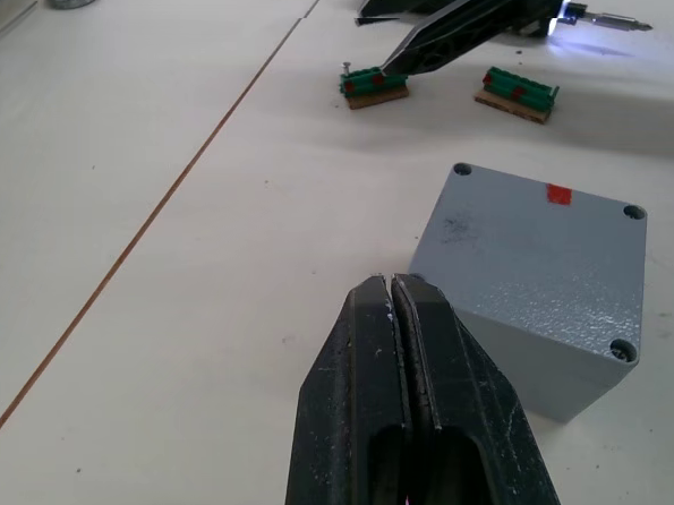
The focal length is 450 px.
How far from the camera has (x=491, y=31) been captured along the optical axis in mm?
247

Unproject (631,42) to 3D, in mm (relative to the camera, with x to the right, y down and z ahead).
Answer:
(228, -163, 336)

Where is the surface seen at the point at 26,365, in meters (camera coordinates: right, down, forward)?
(-0.147, 0.053, 0.211)

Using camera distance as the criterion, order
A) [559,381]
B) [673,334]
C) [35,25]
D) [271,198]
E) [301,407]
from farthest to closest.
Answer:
[35,25] → [271,198] → [673,334] → [559,381] → [301,407]

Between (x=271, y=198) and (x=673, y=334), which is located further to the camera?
(x=271, y=198)

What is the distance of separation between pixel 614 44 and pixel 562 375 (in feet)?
1.01

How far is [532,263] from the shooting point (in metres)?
0.15

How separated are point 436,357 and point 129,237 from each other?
228mm

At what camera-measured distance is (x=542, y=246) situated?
15.9 cm

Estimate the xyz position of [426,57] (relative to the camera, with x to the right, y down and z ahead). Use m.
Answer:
(0.054, -0.117, 0.265)

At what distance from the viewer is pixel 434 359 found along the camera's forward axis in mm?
66

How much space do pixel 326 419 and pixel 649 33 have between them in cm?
42.3

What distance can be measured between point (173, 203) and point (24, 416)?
130 mm

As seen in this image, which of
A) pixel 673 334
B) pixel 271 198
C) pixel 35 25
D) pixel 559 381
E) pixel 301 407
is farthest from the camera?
pixel 35 25

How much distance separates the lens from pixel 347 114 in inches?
11.98

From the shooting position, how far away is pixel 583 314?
14.0cm

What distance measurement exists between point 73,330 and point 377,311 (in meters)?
0.20

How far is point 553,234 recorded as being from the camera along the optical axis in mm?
161

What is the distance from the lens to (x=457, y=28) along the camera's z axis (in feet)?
0.79

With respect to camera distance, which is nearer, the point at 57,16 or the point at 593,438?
the point at 593,438

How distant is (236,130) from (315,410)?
272 mm

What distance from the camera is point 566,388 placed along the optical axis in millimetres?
154

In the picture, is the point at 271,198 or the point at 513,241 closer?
the point at 513,241
